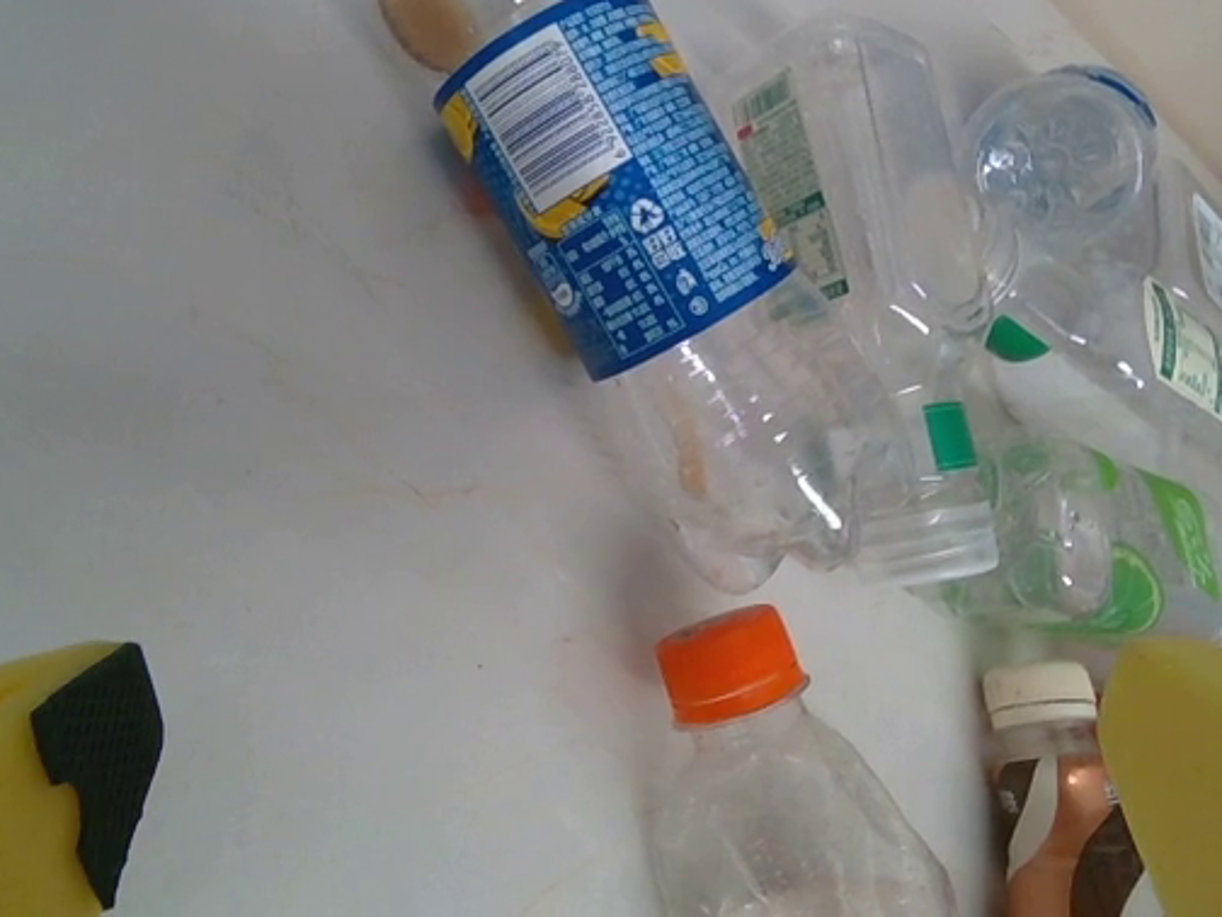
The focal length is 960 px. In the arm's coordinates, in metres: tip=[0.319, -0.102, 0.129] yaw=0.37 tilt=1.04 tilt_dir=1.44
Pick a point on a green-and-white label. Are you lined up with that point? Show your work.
Green-and-white label: pixel (1208, 372)
Where the gripper would land if lowered straight down: (238, 718)
Gap right in the picture ≈ 0.305 m
Gap up in the picture ≈ 0.118 m
Picture right, in the arm's axes = (cos(yaw), sin(yaw)) = (cos(0.37), sin(0.37)) = (0.932, 0.362)
Picture up, in the arm's axes = (-sin(yaw), cos(yaw)) = (-0.362, 0.932)
Move = gap right × picture right + gap up × picture up = 0.305 × (0.932, 0.362) + 0.118 × (-0.362, 0.932) = (0.242, 0.220) m
Target = tip + move = (0.319, -0.102) + (0.242, 0.220) = (0.561, 0.118) m
Distance to move = √(0.242² + 0.220²) = 0.327 m
Lined up (within 0.02 m)? 0.327 ≥ 0.02, so no
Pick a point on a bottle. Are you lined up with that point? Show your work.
Bottle: pixel (767, 433)
Where the gripper would land if lowered straight down: (238, 718)
Gap right in the picture ≈ 0.089 m
Gap up in the picture ≈ 0.059 m
Picture right, in the arm's axes = (cos(yaw), sin(yaw)) = (cos(0.37), sin(0.37)) = (0.932, 0.362)
Picture up, in the arm's axes = (-sin(yaw), cos(yaw)) = (-0.362, 0.932)
Move = gap right × picture right + gap up × picture up = 0.089 × (0.932, 0.362) + 0.059 × (-0.362, 0.932) = (0.062, 0.087) m
Target = tip + move = (0.319, -0.102) + (0.062, 0.087) = (0.381, -0.015) m
Distance to move = √(0.062² + 0.087²) = 0.107 m
Lined up (within 0.02 m)? 0.107 ≥ 0.02, so no
